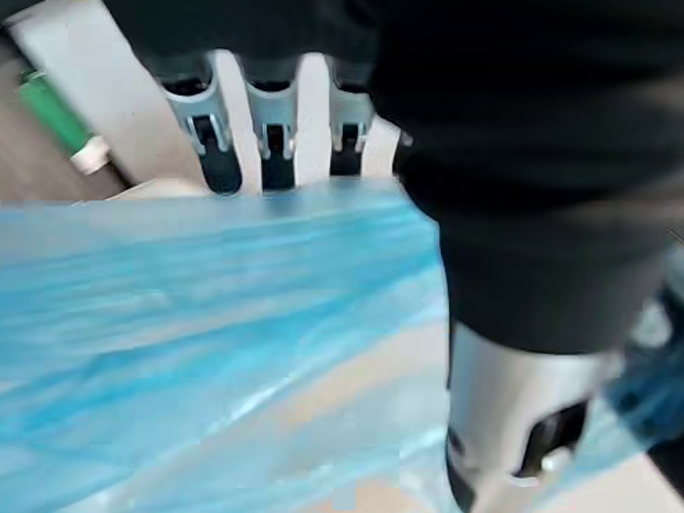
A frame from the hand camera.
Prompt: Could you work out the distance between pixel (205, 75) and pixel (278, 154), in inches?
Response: roughly 1.8 inches

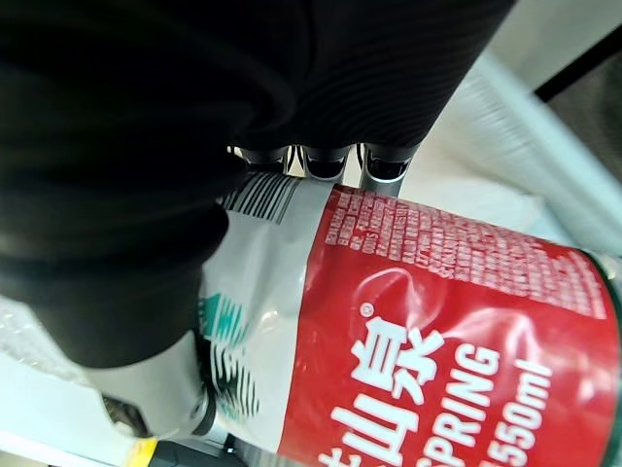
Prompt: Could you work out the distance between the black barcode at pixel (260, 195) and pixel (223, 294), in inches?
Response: roughly 1.2 inches

